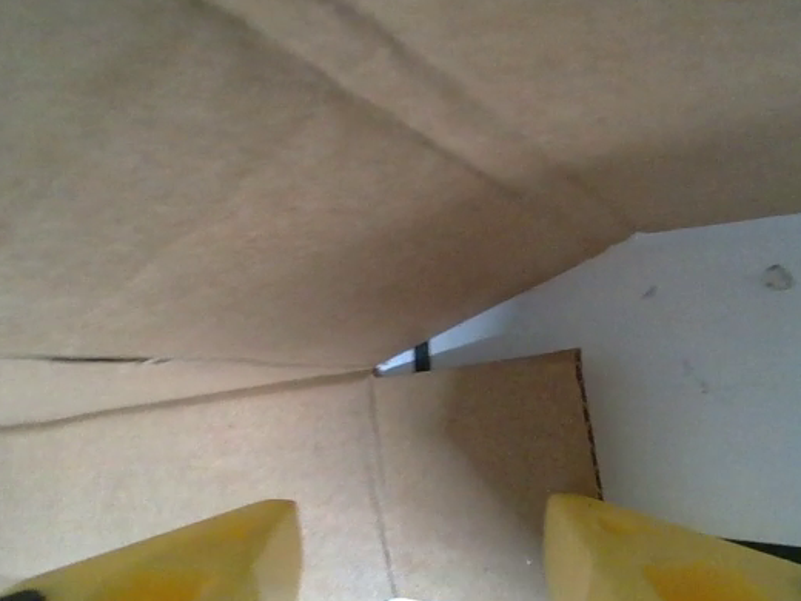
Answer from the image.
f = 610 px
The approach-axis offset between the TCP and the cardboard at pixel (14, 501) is 8.6 centimeters.
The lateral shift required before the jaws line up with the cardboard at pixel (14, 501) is 13.7 centimeters to the left.
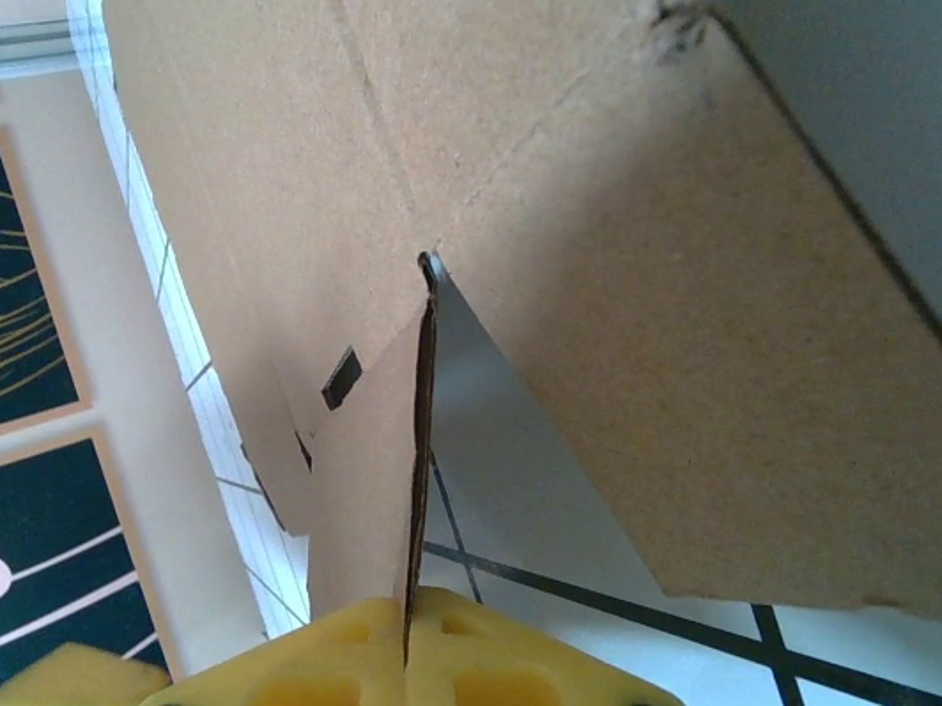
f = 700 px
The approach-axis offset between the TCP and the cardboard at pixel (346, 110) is 10.7 centimeters.
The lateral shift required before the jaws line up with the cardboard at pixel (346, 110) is 1.3 centimeters to the left.
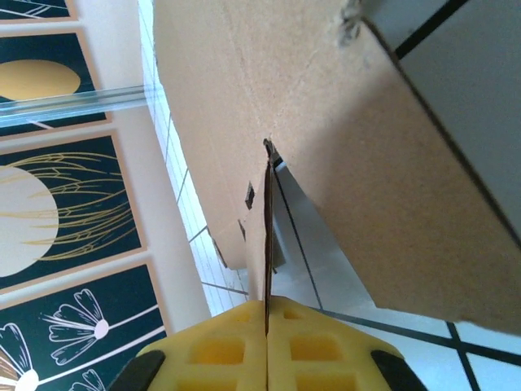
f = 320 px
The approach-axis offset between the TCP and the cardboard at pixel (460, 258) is 1.2 centimeters.
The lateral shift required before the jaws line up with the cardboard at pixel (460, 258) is 6.0 centimeters to the right.
